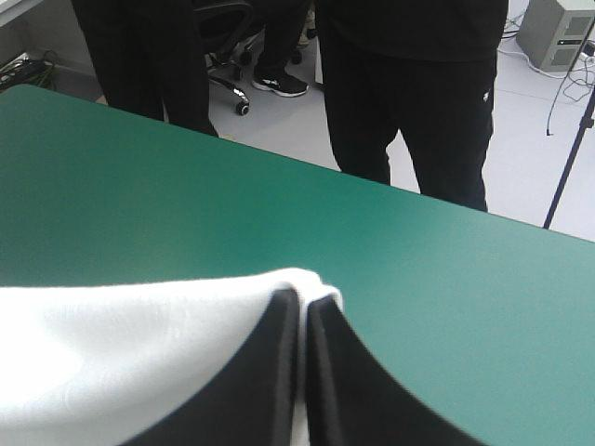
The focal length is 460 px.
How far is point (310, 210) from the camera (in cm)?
68.0
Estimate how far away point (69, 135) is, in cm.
79.9
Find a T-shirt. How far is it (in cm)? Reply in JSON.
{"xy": [424, 30], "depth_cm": 79.6}
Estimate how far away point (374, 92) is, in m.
1.042
